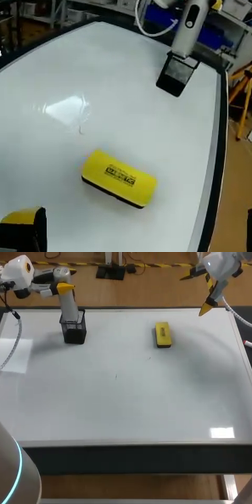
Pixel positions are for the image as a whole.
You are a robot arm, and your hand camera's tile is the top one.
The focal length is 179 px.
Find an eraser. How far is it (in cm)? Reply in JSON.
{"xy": [118, 177], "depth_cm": 25.3}
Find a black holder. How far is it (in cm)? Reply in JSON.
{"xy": [176, 73], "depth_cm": 43.0}
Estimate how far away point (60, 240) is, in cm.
19.3
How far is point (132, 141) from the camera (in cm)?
33.3
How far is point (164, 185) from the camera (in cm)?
29.5
